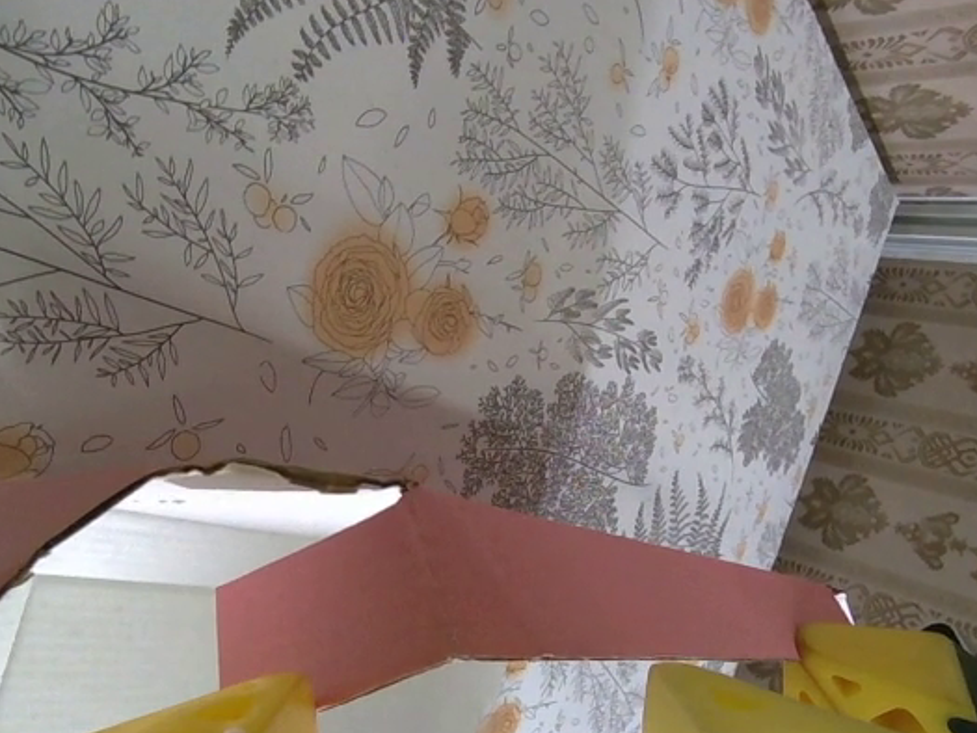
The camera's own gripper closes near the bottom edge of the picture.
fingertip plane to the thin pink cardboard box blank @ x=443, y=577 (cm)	2.5
